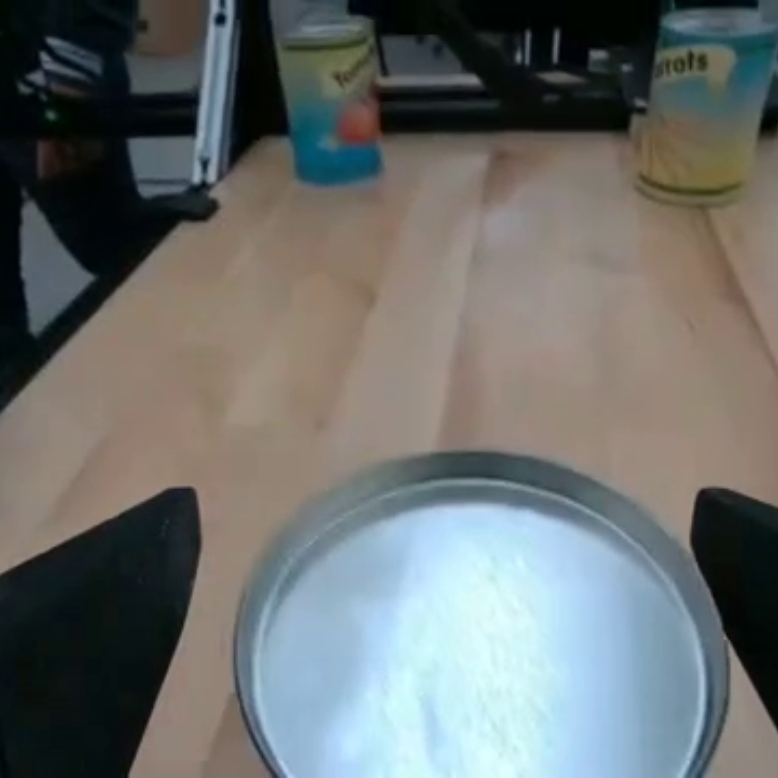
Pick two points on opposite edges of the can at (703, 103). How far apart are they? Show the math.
Actual size ≈ 6.3 cm
Edge pixels: (650, 94), (761, 114)
Size in the image = √((761 − 650)² + (114 − 94)²) = 113 px
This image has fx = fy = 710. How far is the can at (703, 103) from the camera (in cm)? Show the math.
Depth = focal length × actual size / size in the image = 710 × 6.3 / 113 = 39.6 cm
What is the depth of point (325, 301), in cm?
36.6
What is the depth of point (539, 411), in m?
0.28
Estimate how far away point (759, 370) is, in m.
0.30
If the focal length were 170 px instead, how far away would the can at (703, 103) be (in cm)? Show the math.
Depth = focal length × actual size / size in the image = 170 × 6.3 / 113 = 9.5 cm
